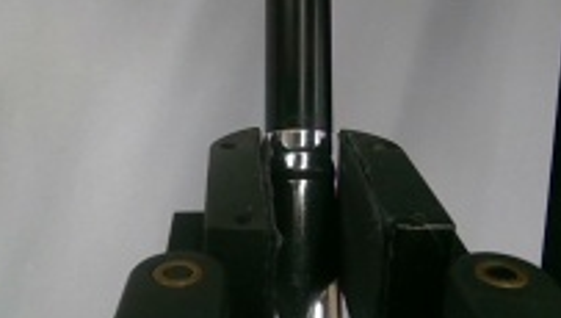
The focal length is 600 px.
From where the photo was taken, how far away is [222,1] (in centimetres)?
20.9

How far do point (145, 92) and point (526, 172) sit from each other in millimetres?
157

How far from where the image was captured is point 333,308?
0.092 metres

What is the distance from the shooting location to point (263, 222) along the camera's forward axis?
7.5cm

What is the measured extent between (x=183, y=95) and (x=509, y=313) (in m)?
0.145

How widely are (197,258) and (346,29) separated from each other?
0.563ft

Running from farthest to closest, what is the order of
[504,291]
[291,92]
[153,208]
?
[153,208] > [291,92] > [504,291]

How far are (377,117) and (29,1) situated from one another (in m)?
0.126

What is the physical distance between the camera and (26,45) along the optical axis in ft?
0.580

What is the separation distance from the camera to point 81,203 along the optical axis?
17.3cm

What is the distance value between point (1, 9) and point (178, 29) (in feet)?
0.181

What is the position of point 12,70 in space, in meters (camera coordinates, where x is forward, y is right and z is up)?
(0.173, -0.080, 0.026)

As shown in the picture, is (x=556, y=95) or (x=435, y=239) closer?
(x=435, y=239)

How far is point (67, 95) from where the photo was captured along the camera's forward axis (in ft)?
0.586

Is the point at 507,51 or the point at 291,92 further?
the point at 507,51

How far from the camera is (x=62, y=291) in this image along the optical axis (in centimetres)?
16.5

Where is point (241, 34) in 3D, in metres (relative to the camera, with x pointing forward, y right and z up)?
(0.209, -0.014, 0.043)

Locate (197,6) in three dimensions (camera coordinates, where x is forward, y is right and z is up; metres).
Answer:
(0.205, -0.029, 0.052)

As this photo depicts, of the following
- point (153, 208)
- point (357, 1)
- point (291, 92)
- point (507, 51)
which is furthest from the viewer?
point (507, 51)

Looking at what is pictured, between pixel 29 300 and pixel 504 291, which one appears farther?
pixel 29 300

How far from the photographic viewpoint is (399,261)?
76 mm

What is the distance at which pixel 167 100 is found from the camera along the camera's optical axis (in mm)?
192

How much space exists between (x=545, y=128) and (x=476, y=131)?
0.121 feet
